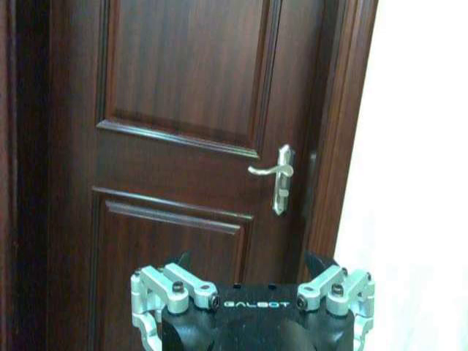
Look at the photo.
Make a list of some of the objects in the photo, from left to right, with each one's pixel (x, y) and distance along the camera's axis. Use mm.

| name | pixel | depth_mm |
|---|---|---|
| brown wooden door | [161, 110] | 600 |
| silver door handle | [283, 171] | 583 |

